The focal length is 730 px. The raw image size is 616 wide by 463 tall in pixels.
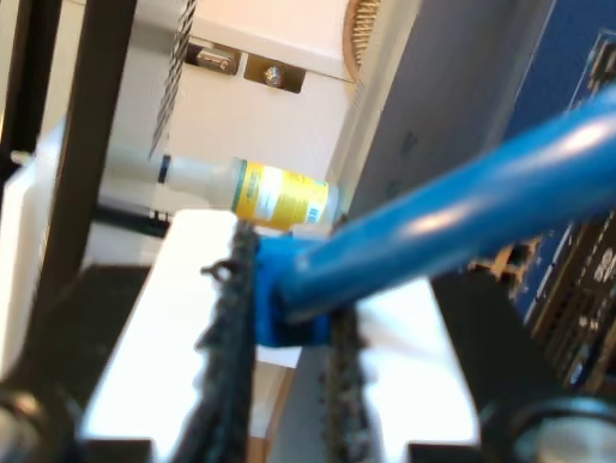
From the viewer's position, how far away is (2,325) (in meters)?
0.34

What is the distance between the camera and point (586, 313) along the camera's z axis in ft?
1.10

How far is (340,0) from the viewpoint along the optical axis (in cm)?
358.2

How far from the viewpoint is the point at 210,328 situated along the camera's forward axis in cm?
7.9

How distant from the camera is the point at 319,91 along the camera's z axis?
142.39 inches

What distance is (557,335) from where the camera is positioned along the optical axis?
1.115 ft

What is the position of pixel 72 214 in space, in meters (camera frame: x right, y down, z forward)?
(-0.096, -0.007, 0.298)

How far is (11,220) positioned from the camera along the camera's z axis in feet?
1.04

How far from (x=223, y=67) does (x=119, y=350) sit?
352.5 cm

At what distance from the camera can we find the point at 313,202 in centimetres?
89.3

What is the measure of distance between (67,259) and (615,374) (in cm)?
25.3

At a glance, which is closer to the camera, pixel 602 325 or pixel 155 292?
pixel 155 292

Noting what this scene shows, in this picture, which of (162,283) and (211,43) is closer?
(162,283)

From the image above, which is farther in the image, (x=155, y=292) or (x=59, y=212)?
(x=59, y=212)

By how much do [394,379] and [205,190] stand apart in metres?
0.82

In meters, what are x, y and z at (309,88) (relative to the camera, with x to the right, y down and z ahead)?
(0.009, -0.705, 3.605)

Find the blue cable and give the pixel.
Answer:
(484,198)

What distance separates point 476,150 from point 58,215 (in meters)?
0.19
